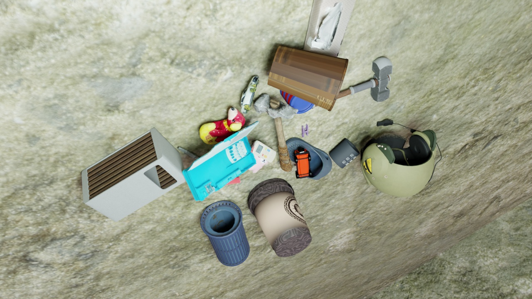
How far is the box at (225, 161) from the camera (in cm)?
103.2
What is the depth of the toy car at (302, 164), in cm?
119.8
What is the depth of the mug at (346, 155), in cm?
132.4
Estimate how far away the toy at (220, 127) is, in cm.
104.0
